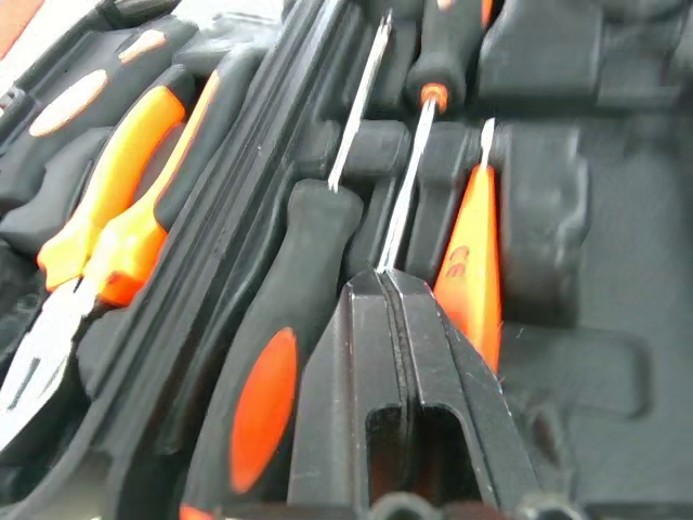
> From the camera's viewpoint, is the spot at (299,190) closer in than the small slim orange screwdriver at (472,255)? (yes/no)
no
> I'd like the distance from the camera to the spot at (42,143). Roughly is fine.
169 mm
> Let me know the depth of the spot at (558,104). Roughly is fine.
135 mm
> I need to know which of the spot at (442,403) and the spot at (152,351) is farther from the camera.
the spot at (152,351)
> Where along the depth axis is the spot at (204,229), counting from the camera? Roughly is fine.
122 mm
